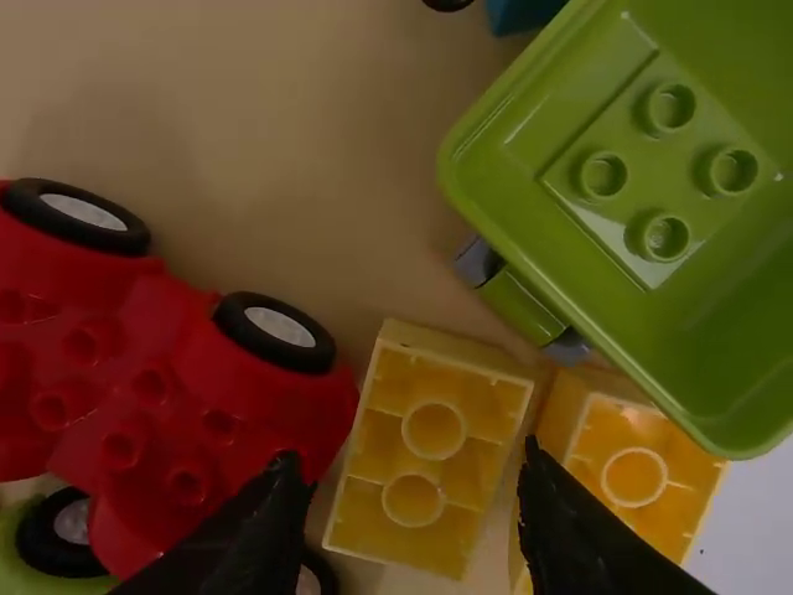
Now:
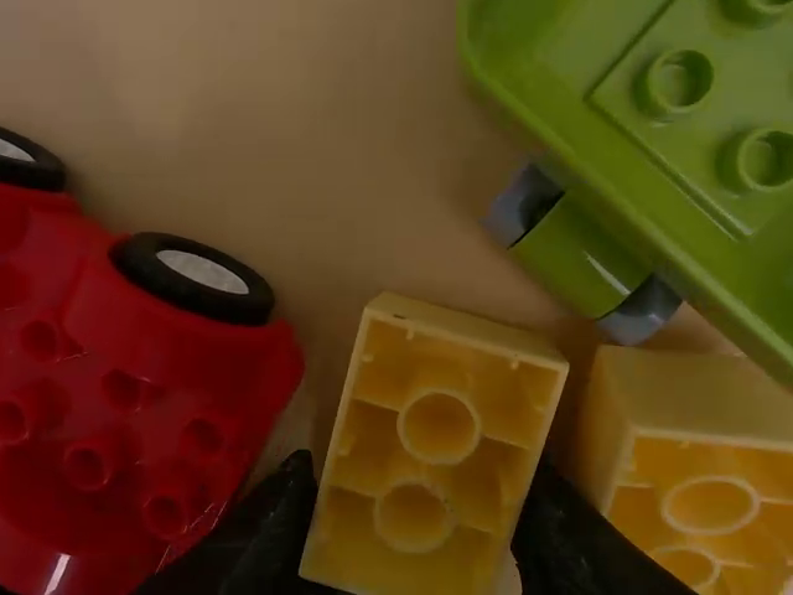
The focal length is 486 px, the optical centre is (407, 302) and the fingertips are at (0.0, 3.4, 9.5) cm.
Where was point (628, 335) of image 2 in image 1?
[568, 358]
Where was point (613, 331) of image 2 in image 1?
[556, 355]
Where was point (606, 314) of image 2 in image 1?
[548, 343]
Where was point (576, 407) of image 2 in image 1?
[539, 408]
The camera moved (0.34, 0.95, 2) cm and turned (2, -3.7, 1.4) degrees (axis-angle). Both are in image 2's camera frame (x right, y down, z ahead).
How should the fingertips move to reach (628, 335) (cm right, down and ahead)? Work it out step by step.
Match in image 1: (568, 358)
Lens distortion: small
Corrected for the turn = (568, 358) rotated by (-2, 3.7, -1.4) degrees = (606, 372)
Disparity in y = 372 - 335 = 37 px
Pixels from centre = 372 - 302 = 70 px
Depth = (focal length × move down - pixels from centre × move ahead) / disparity = (486 × 0.95 - 70 × 2) / 37 = (461.7 - 140) / 37 = 321.7 / 37 = 8.7 cm
Right of the camera = (x - centre x) × depth / focal length = (628 - 407) × 8.7 / 486 = 4.0 cm
Down from the camera = (y - centre y) × depth / focal length = (335 - 302) × 8.7 / 486 = 0.6 cm
From the fingertips = (right, down, depth) - fingertips = (4.0, 0.6, 8.7) - (0.0, 3.4, 9.5) = (4.0, -2.8, -0.8) cm
Would the fingertips close on that exact spot? no
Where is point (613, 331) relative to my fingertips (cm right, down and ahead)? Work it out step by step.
Match in image 1: (556, 355)
Lens distortion: small
Corrected for the turn = (556, 355) rotated by (-2, 3.7, -1.4) degrees = (593, 369)
Disparity in y = 369 - 331 = 38 px
Pixels from centre = 369 - 302 = 67 px
Depth = (focal length × move down - pixels from centre × move ahead) / disparity = (486 × 0.95 - 67 × 2) / 38 = (461.7 - 134) / 38 = 327.7 / 38 = 8.6 cm
Right of the camera = (x - centre x) × depth / focal length = (613 - 407) × 8.6 / 486 = 3.6 cm
Down from the camera = (y - centre y) × depth / focal length = (331 - 302) × 8.6 / 486 = 0.5 cm
From the fingertips = (right, down, depth) - fingertips = (3.6, 0.5, 8.6) - (0.0, 3.4, 9.5) = (3.6, -2.9, -0.9) cm
Would the fingertips close on that exact spot? no
